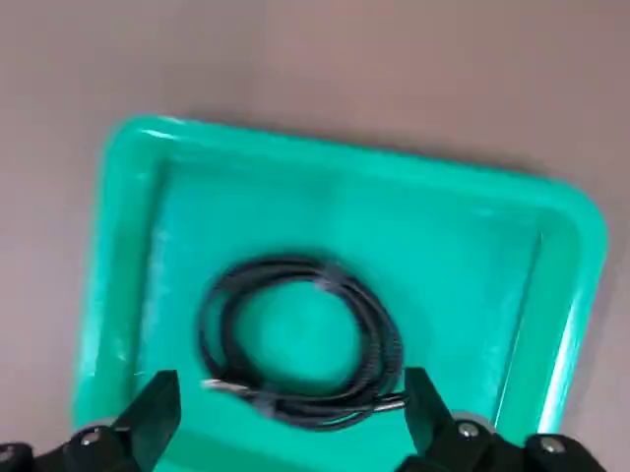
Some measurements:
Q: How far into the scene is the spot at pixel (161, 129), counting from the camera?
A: The spot at pixel (161, 129) sits about 27.1 cm away.
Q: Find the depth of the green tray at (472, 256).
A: 26.9 cm.
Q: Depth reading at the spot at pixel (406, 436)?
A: The camera is 28.5 cm from the spot at pixel (406, 436).
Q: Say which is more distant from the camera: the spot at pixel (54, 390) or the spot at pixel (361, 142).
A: My answer is the spot at pixel (54, 390).
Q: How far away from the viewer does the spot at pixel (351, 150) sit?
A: Roughly 25.3 cm from the viewpoint.
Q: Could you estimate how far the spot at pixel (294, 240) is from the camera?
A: Maybe 29.0 cm.
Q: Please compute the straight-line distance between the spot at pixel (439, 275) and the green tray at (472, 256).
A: It's about 2.7 cm.
